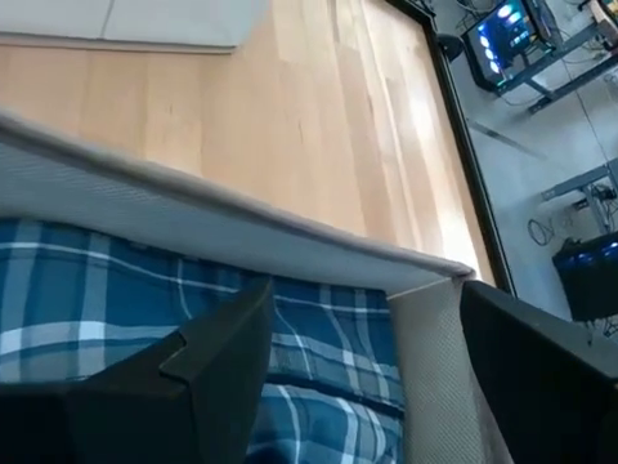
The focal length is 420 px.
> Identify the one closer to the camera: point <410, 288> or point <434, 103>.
Point <410, 288>
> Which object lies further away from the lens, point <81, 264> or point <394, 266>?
Point <394, 266>
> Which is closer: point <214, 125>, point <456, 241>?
Point <214, 125>
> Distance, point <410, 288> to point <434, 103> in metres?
0.584 m
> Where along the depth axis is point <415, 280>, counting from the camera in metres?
0.179 m
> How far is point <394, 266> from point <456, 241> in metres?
0.443 m
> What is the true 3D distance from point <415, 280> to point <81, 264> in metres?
0.125 m
